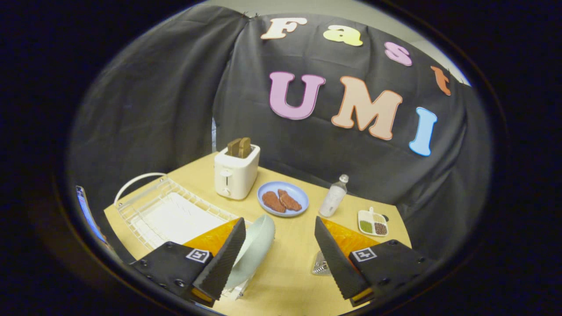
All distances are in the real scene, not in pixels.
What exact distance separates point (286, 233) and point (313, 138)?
1.916 feet

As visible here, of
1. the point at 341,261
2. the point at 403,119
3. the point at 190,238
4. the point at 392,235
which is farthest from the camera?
the point at 403,119

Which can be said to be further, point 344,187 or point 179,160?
point 179,160

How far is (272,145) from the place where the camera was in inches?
34.51

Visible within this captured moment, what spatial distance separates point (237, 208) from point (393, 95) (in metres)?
0.983

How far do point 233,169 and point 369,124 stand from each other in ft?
2.302

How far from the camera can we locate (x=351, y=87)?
2.012 feet

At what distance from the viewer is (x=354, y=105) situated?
0.646m

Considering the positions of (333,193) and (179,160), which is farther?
(179,160)

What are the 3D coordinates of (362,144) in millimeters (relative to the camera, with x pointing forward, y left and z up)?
(698, -417, 119)

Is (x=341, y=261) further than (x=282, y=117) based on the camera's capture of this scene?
No

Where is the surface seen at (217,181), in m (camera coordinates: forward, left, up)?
(0.461, 0.235, -0.071)

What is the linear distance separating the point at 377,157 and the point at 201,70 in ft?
3.886

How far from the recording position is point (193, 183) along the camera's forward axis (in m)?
0.515

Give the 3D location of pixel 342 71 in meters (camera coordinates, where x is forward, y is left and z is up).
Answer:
(0.593, -0.316, 0.586)

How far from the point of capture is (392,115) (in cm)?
57.8

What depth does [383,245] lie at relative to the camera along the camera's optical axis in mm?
63

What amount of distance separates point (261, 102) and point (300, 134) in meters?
0.333

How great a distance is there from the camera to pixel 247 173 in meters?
0.474

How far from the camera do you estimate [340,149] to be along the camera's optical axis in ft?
2.463

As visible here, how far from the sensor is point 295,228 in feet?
1.419

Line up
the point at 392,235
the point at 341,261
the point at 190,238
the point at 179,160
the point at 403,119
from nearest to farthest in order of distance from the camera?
the point at 341,261 → the point at 190,238 → the point at 392,235 → the point at 403,119 → the point at 179,160

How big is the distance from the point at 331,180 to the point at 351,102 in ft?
1.733
